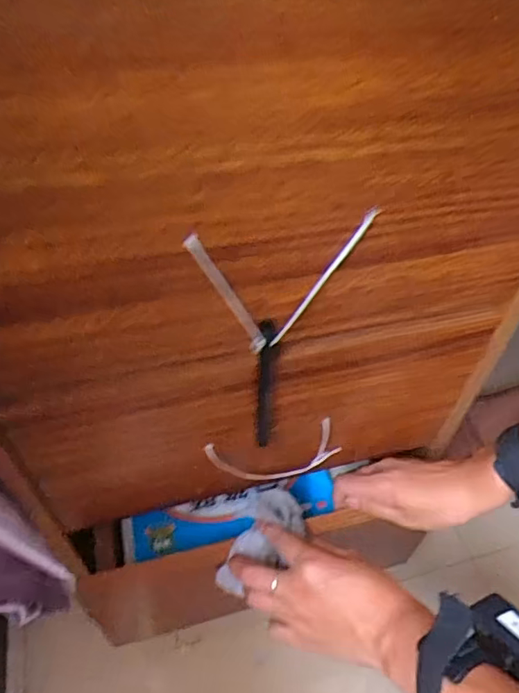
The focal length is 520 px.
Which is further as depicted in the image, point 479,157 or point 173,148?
point 479,157

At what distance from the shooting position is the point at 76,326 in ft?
0.887

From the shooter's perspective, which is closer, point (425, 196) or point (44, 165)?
point (44, 165)

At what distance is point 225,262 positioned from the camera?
26.5 cm

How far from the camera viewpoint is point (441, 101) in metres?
0.230

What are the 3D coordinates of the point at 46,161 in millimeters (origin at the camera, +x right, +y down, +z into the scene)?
(-83, -72, 202)

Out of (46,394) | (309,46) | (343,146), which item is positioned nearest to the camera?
(309,46)

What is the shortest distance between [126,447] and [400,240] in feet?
0.757

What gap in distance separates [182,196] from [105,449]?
0.673ft

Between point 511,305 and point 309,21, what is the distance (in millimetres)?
255

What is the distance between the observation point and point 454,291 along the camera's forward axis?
33.5cm

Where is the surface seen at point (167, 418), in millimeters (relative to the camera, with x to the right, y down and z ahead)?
(-63, 50, 357)

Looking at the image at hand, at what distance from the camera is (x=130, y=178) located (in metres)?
0.216

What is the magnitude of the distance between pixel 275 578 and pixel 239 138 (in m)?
0.324

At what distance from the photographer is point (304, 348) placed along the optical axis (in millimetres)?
338

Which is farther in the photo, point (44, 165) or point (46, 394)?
point (46, 394)

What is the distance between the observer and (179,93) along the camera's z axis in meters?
0.198

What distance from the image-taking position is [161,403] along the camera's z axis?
13.43 inches

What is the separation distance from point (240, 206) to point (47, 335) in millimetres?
121

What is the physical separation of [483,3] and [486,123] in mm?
55

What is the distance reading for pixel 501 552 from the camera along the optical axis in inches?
29.38

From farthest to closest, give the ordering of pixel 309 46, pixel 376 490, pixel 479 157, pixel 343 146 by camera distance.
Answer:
pixel 376 490 > pixel 479 157 > pixel 343 146 > pixel 309 46

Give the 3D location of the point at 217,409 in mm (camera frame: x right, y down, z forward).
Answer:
(-29, 44, 361)
